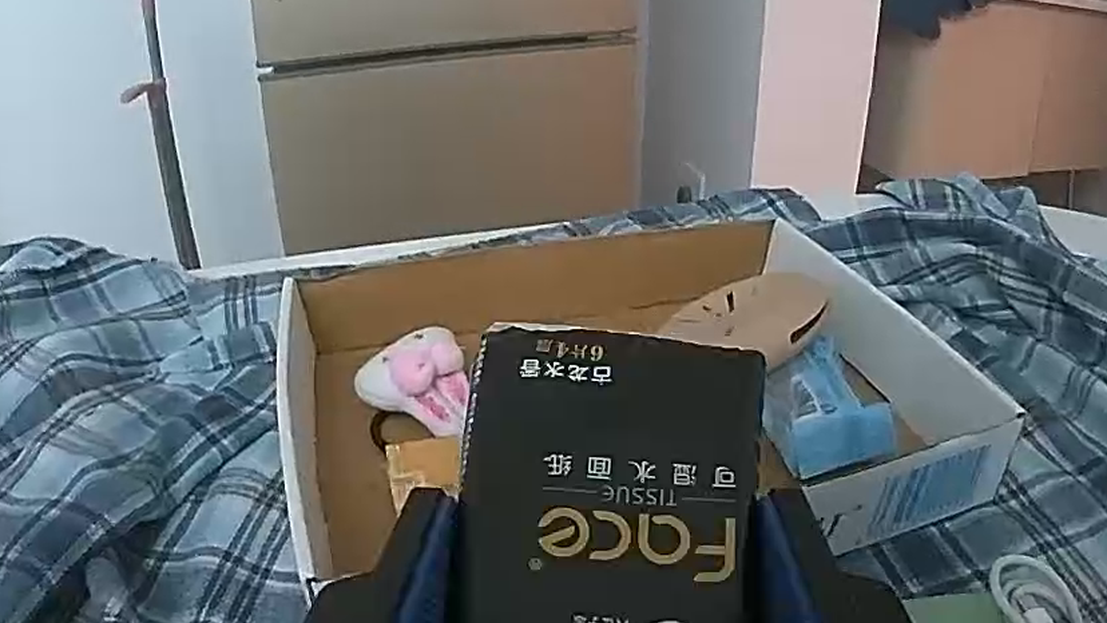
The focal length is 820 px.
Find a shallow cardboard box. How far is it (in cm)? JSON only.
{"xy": [633, 282], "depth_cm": 39.6}
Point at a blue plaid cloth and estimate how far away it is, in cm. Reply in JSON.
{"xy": [54, 500], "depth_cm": 22.8}
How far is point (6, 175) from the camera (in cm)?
130.0
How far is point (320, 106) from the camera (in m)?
1.01
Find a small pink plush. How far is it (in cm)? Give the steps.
Pixel: (417, 380)
Edge pixels: (404, 412), (442, 328)
Size in pixels = sqrt((442 - 404)**2 + (412 - 328)**2) = 92 px
Actual size ~ 3.6 cm
Distance from the camera = focal length * actual size / size in pixels = 820 * 3.6 / 92 = 32.1 cm
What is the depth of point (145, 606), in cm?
22.2
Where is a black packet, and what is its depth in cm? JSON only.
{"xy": [603, 578], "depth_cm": 10.8}
